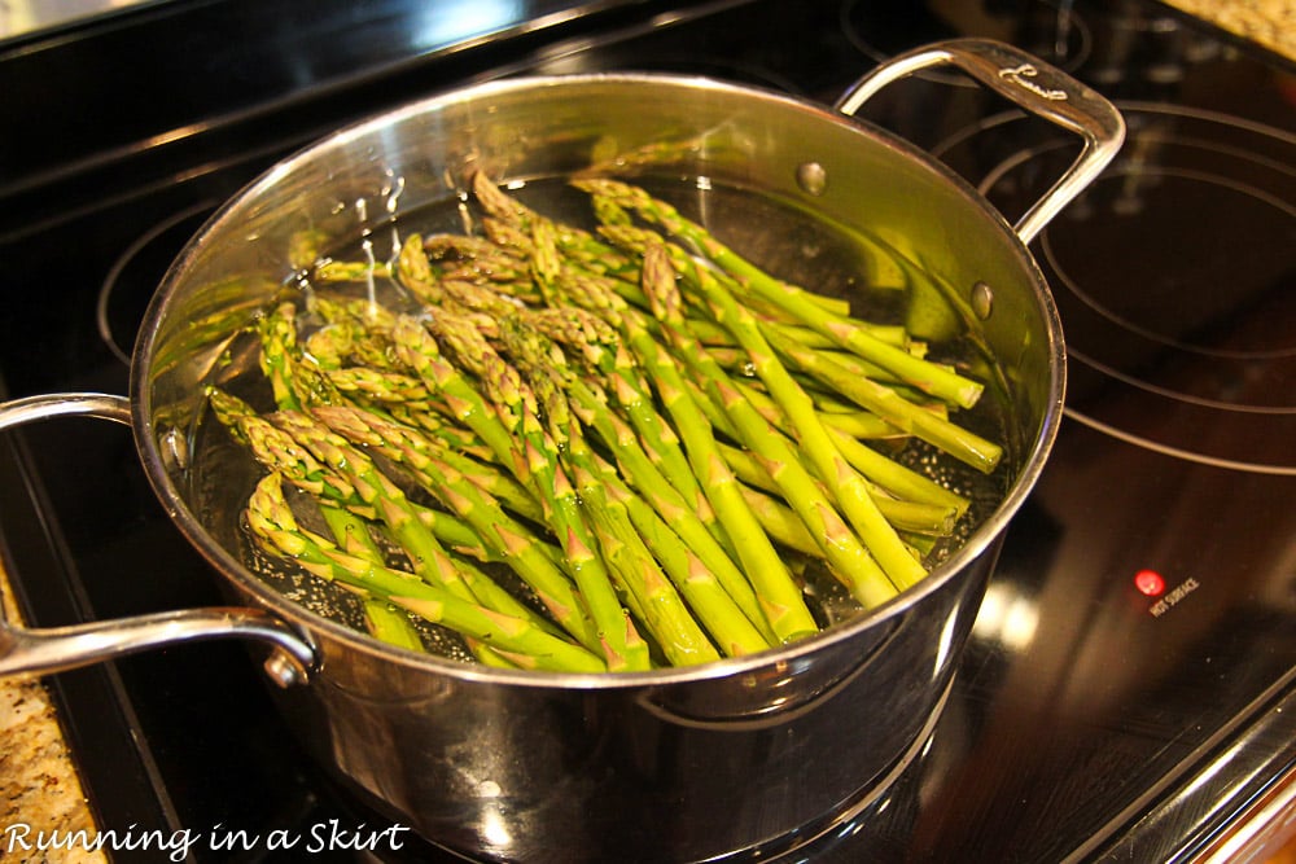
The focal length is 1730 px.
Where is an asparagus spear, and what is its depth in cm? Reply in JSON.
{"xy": [793, 299], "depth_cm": 57.4}
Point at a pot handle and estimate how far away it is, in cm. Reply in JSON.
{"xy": [1027, 96], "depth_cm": 53.8}
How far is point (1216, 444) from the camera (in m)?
0.564
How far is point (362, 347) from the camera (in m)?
0.577
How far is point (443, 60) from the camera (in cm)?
68.6
